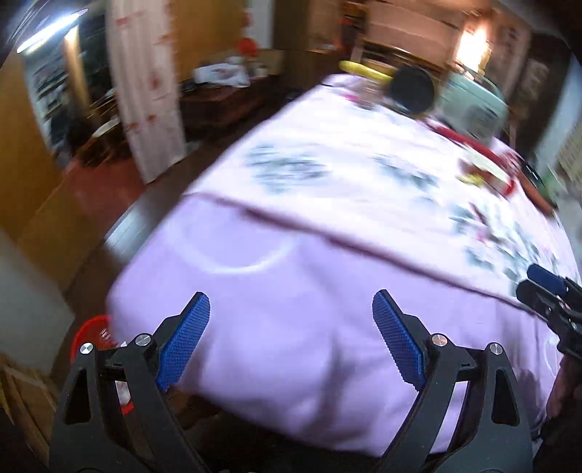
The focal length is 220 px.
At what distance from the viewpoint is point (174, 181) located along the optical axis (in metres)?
1.489

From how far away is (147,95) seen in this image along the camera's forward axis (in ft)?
3.617

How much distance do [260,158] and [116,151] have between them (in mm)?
2836

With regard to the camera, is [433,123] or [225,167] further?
[433,123]

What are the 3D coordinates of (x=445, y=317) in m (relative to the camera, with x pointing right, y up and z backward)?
(0.154, -0.085, -0.174)

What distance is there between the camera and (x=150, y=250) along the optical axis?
19.0 cm

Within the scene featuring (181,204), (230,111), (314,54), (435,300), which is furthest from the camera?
(314,54)

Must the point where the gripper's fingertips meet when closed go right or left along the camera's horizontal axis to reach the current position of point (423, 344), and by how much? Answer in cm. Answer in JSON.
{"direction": "right", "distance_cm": 5.0}

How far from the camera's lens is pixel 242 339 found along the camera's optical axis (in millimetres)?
156

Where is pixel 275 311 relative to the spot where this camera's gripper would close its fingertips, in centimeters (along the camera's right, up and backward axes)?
(-1.3, -2.9, -4.3)

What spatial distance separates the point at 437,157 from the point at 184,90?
5.830 ft

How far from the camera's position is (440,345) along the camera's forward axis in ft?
0.205

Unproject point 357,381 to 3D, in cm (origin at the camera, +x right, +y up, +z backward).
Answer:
(5.1, -11.5, -13.9)

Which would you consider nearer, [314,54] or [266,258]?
[266,258]

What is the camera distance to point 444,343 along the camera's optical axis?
63 mm

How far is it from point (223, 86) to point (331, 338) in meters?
1.885

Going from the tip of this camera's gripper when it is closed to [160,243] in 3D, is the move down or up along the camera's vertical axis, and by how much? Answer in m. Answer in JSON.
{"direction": "up", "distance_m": 0.024}

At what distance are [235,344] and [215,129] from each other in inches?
67.43

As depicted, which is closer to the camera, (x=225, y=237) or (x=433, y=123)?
(x=225, y=237)

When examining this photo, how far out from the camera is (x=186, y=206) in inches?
8.97

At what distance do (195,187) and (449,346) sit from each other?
270 millimetres

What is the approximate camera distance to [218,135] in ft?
5.677

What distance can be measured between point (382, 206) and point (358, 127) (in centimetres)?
20.6

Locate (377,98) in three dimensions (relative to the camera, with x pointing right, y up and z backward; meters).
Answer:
(0.211, 0.330, -0.452)

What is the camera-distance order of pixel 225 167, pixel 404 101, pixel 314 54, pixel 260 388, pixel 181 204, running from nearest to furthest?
pixel 260 388 → pixel 181 204 → pixel 225 167 → pixel 404 101 → pixel 314 54

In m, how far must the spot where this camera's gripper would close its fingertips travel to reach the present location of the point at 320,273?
0.073

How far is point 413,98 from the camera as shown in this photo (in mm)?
452
